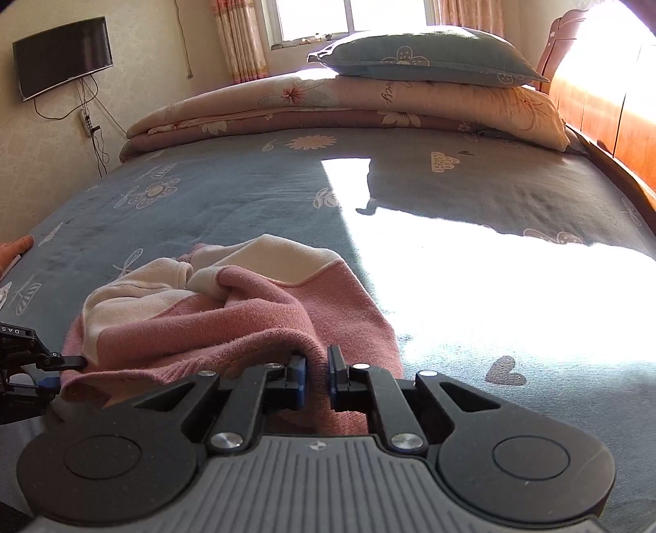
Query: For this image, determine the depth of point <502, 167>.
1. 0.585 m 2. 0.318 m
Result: 1. 0.585 m
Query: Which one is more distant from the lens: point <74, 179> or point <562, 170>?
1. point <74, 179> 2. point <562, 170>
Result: 1. point <74, 179>
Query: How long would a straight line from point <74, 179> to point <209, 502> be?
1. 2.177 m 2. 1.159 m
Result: 1. 2.177 m
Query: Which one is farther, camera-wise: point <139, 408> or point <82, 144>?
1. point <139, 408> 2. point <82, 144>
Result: 2. point <82, 144>
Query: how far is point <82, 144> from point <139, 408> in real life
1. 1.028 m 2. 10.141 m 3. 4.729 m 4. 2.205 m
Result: 4. 2.205 m
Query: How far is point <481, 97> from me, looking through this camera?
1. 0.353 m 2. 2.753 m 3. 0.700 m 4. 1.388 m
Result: 3. 0.700 m
